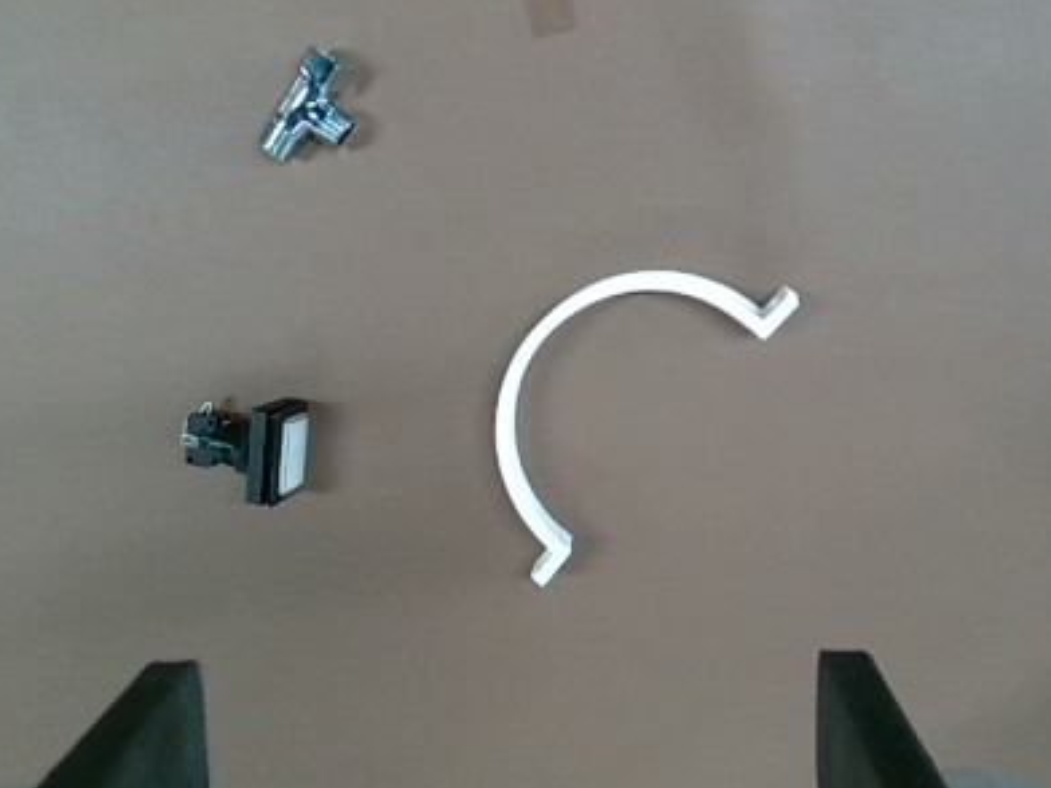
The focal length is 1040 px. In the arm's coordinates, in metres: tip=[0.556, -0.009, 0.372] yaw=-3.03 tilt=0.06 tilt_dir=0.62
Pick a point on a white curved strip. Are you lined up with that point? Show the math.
White curved strip: pixel (762, 320)
Going straight down, the gripper lands at: (602, 318)
Offset right in the image ~ 0.081 m
Offset up in the image ~ 0.001 m
Image right, in the arm's axes = (cos(yaw), sin(yaw)) = (cos(-3.03), sin(-3.03)) = (-0.994, -0.111)
Image up, in the arm's axes = (-sin(yaw), cos(yaw)) = (0.111, -0.994)
Move = offset right * image right + offset up * image up = 0.081 * (-0.994, -0.111) + 0.001 * (0.111, -0.994) = (-0.080, -0.010) m
Goal = tip + move = (0.556, -0.009) + (-0.080, -0.010) = (0.476, -0.019) m
Distance to move = sqrt((-0.080)**2 + (-0.010)**2) = 0.081 m
Lined up (within 0.02 m)? 0.081 >= 0.02, so no
